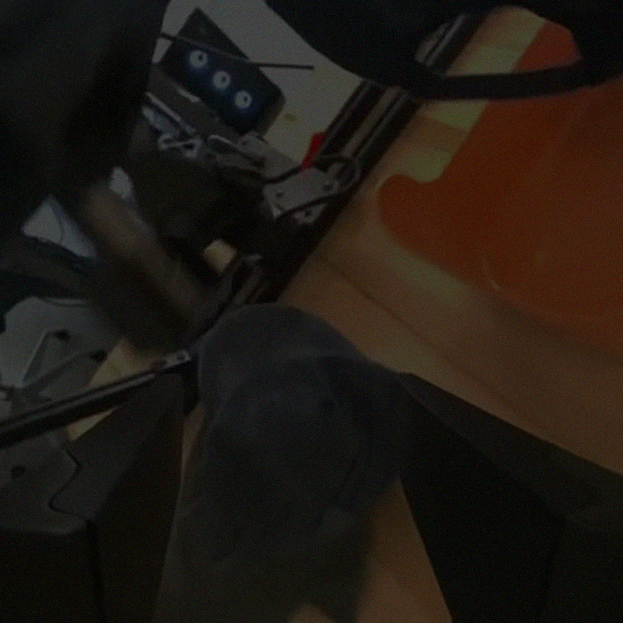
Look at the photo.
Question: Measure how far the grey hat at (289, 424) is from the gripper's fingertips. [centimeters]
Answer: From the end effector fingertips to the grey hat at (289, 424) it is 27.5 cm.

